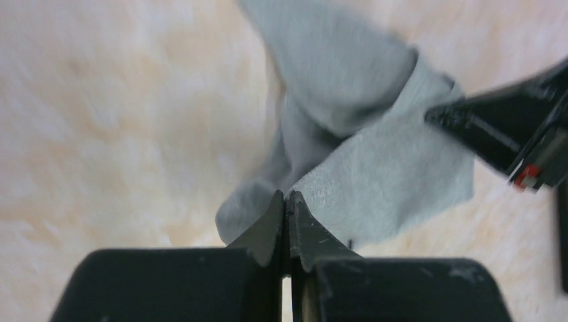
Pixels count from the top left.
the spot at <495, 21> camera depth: 37.6 cm
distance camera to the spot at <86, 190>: 24.8 cm
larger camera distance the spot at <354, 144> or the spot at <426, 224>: the spot at <426, 224>
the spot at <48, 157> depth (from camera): 23.9 cm
